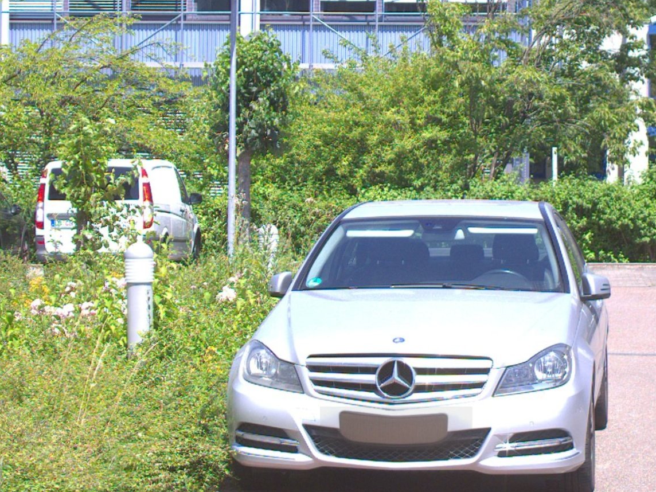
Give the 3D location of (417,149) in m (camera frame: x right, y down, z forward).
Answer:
(1.56, -1.66, 34.29)

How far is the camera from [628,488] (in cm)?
1015

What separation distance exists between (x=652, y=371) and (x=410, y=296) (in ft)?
21.6

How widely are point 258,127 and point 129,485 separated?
920 inches

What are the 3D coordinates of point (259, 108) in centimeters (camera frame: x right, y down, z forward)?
(-109, -218, 3133)

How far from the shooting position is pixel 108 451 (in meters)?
8.47

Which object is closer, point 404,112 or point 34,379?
point 34,379

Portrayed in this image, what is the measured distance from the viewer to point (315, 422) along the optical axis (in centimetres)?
910

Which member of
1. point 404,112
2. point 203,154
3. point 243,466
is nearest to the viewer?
point 243,466

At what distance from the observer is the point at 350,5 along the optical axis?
4854 cm

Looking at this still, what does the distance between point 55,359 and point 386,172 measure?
24.8 meters

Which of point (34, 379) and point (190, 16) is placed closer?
point (34, 379)

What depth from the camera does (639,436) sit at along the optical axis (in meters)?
12.2

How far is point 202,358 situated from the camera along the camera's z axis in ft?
36.6

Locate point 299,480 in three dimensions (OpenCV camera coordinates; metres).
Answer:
(-0.14, 1.15, 9.67)

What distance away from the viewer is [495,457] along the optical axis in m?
8.98

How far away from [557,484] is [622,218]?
24560 mm

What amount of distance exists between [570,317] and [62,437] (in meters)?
2.93

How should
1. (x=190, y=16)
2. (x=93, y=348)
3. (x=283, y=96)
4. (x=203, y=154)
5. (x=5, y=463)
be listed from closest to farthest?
(x=5, y=463) → (x=93, y=348) → (x=283, y=96) → (x=203, y=154) → (x=190, y=16)

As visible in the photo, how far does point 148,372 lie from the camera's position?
35.1ft

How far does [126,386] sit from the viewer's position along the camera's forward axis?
32.7 ft

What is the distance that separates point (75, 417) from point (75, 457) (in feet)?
4.25
